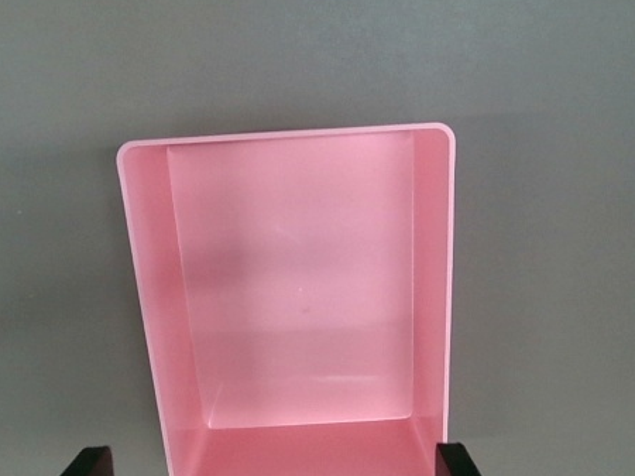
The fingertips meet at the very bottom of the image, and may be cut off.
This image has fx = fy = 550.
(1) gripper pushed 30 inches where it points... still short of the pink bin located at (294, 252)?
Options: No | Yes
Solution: No
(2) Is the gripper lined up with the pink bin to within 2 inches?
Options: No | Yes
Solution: Yes
